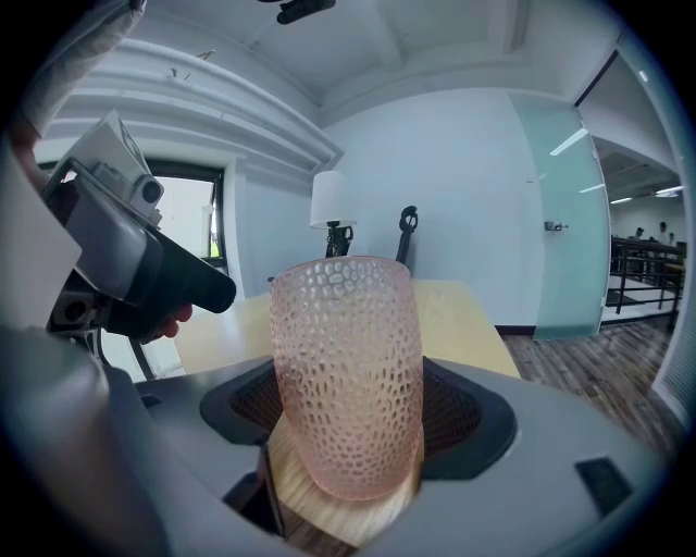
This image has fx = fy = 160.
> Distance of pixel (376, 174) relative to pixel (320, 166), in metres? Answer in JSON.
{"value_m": 0.76}
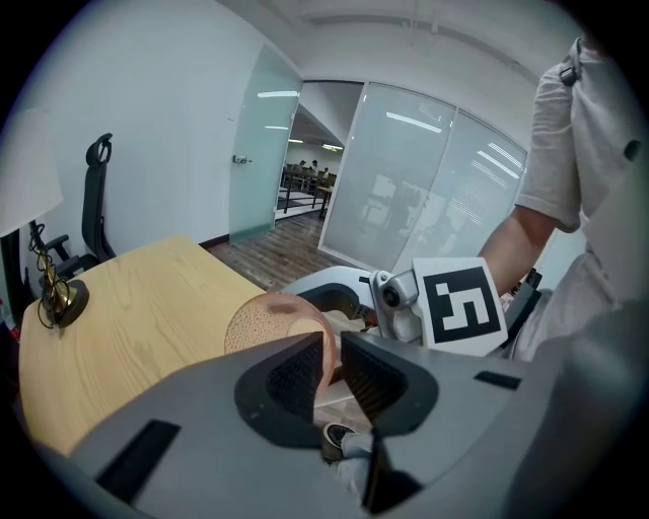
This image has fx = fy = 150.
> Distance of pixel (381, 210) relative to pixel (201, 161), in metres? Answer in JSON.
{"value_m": 1.94}
